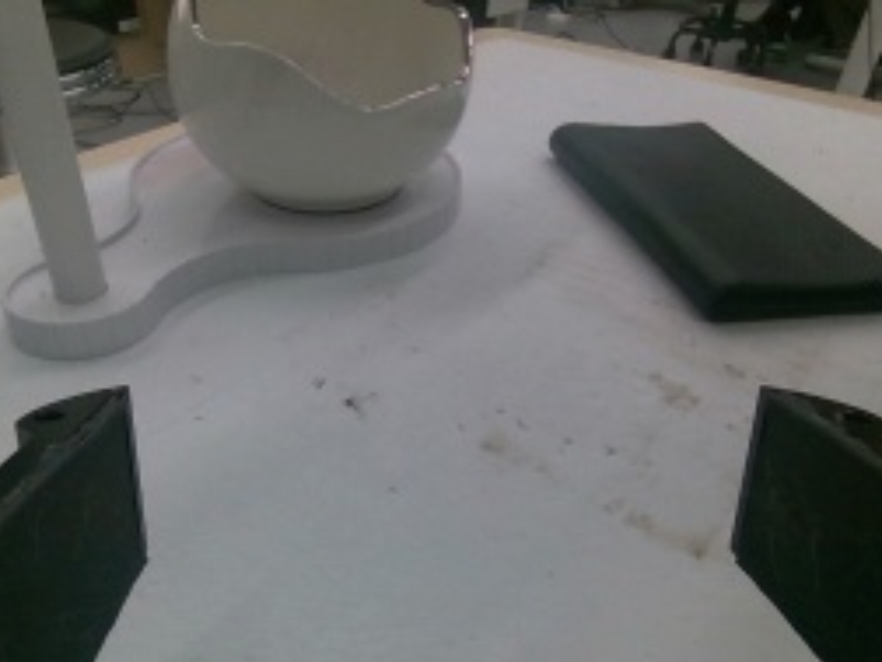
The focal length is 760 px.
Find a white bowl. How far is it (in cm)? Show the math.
Location: (313, 131)
Edges: (176, 105), (463, 105)
Span in pixels = 463 - 176 = 287 px
Actual span ≈ 12.2 cm
Depth = focal length · actual span / span in pixels = 760 · 12.2 / 287 = 32.3 cm
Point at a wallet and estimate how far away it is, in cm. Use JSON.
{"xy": [750, 246], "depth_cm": 32.4}
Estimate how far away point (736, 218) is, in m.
0.346
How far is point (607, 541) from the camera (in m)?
0.219
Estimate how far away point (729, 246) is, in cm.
32.3
